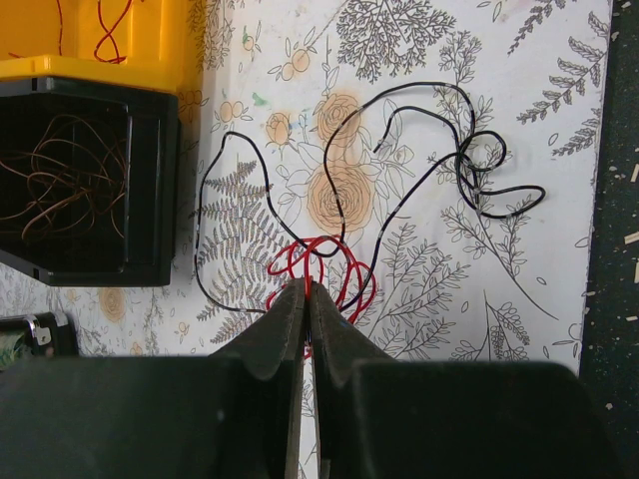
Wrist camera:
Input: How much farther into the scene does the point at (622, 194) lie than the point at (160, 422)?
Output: 12.8 centimetres behind.
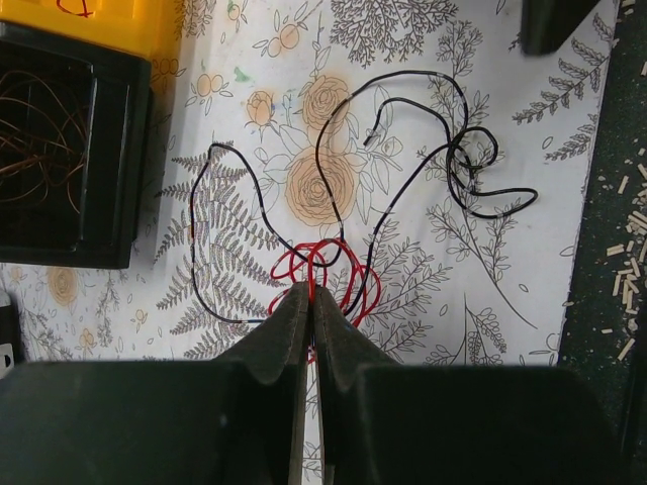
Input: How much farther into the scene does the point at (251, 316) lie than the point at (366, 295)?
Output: 3.3 centimetres behind.
